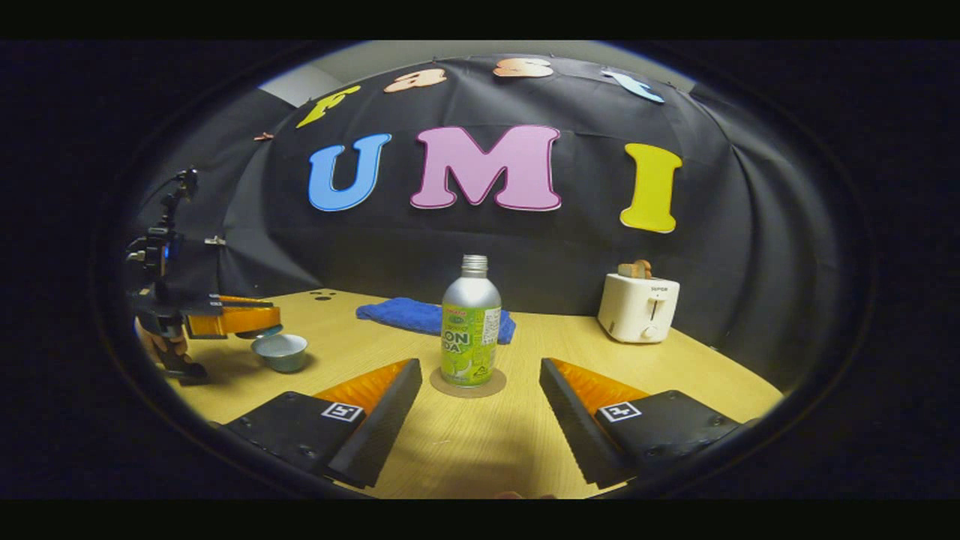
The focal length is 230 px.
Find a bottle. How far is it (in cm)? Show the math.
Pixel: (471, 298)
Edge pixels: (442, 319), (499, 321)
Size in the image = sqrt((499 - 442)^2 + (321 - 319)^2) = 57 px
Actual size: about 6.1 cm
Depth = focal length * actual size / size in the image = 230 * 6.1 / 57 = 24.6 cm
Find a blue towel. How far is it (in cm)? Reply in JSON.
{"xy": [405, 313], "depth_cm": 43.9}
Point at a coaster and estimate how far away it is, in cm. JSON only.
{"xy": [495, 385], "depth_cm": 26.2}
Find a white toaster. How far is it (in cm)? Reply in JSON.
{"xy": [638, 304], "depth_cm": 36.2}
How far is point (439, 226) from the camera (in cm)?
53.4
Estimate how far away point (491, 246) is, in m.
0.538
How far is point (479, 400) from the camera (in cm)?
22.9
